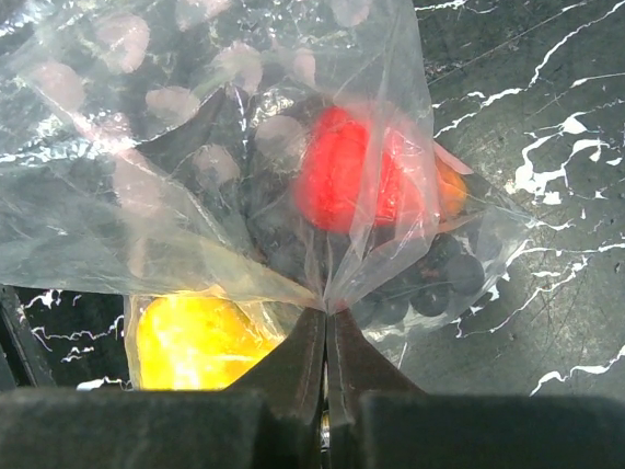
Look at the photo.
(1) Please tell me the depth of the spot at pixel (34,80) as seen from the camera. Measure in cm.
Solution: 29.7
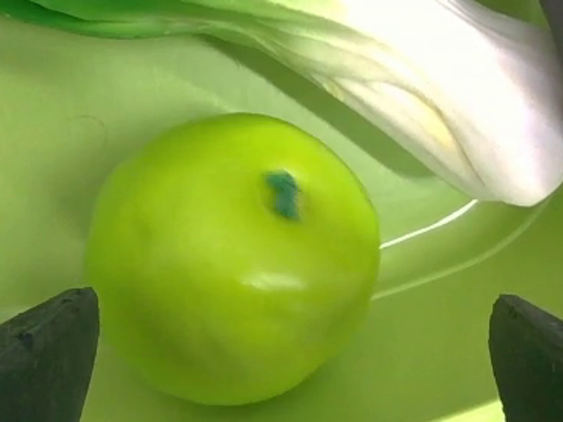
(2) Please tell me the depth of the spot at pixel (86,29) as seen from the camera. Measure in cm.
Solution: 17.3
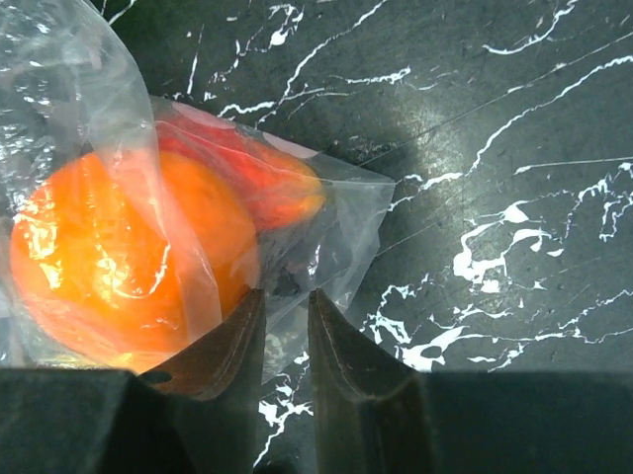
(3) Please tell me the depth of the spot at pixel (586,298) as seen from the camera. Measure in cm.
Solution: 19.4
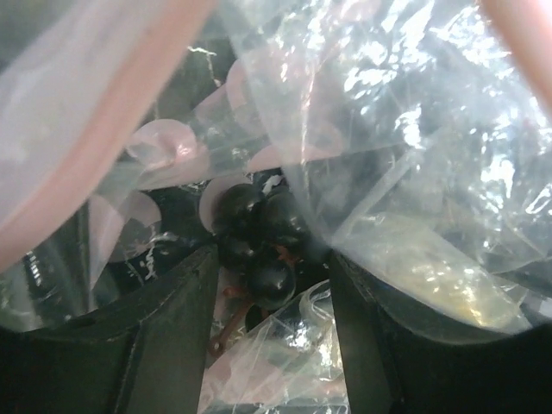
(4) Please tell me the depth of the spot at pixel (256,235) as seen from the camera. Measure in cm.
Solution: 14.9
